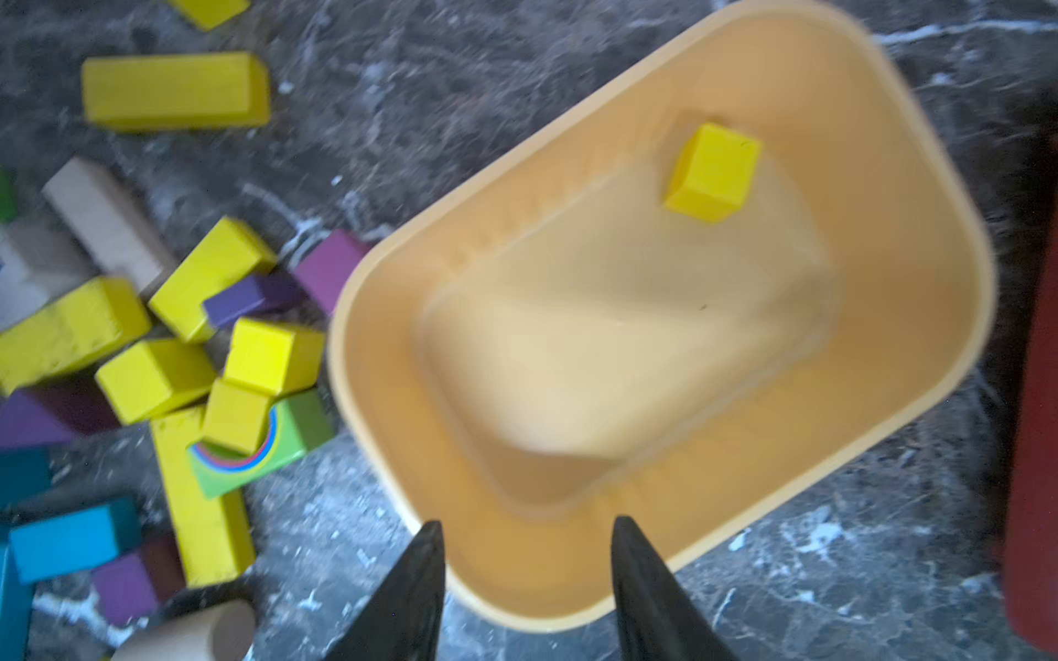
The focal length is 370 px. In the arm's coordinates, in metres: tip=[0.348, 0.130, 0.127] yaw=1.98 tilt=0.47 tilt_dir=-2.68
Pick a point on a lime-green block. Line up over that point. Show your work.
Lime-green block: pixel (287, 441)
Where the gripper would land: (534, 425)
Gap right in the picture: about -0.125 m
Gap up in the picture: about -0.004 m
Picture right, in the arm's axes = (cos(yaw), sin(yaw)) = (cos(1.98), sin(1.98)) = (-0.398, 0.917)
Picture up, in the arm's axes = (-sin(yaw), cos(yaw)) = (-0.917, -0.398)
Move = gap right * picture right + gap up * picture up = -0.125 * (-0.398, 0.917) + (-0.004) * (-0.917, -0.398) = (0.053, -0.113) m
New position = tip + move = (0.348, 0.130) + (0.053, -0.113) = (0.401, 0.017) m
Distance to move = sqrt(0.053^2 + (-0.113)^2) = 0.125 m
Already lined up (within 0.02 m)? 0.125 >= 0.02, so no
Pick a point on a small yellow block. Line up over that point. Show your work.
Small yellow block: pixel (235, 415)
Where the gripper would land: (534, 425)
Gap right in the picture: about -0.151 m
Gap up in the picture: about 0.009 m
Picture right, in the arm's axes = (cos(yaw), sin(yaw)) = (cos(1.98), sin(1.98)) = (-0.398, 0.917)
Picture up, in the arm's axes = (-sin(yaw), cos(yaw)) = (-0.917, -0.398)
Move = gap right * picture right + gap up * picture up = -0.151 * (-0.398, 0.917) + 0.009 * (-0.917, -0.398) = (0.052, -0.142) m
New position = tip + move = (0.348, 0.130) + (0.052, -0.142) = (0.400, -0.012) m
Distance to move = sqrt(0.052^2 + (-0.142)^2) = 0.151 m
Already lined up (within 0.02 m)? 0.151 >= 0.02, so no
